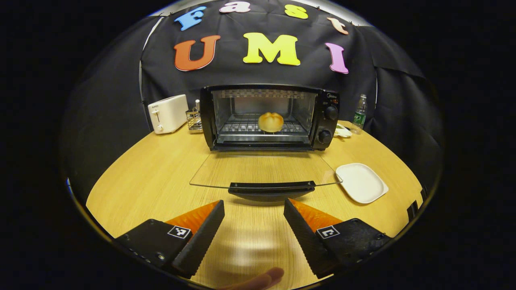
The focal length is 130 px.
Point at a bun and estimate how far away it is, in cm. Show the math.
Position in the image: (270, 122)
Endpoints: (258, 121), (283, 123)
Span in the image = √((283 - 258)² + (123 - 121)²) = 25 px
Real span ≈ 6.6 cm
Depth = focal length × real span / span in the image = 130 × 6.6 / 25 = 34.3 cm
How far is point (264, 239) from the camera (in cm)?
13.6
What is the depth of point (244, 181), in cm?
24.4
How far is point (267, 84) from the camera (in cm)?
23.1
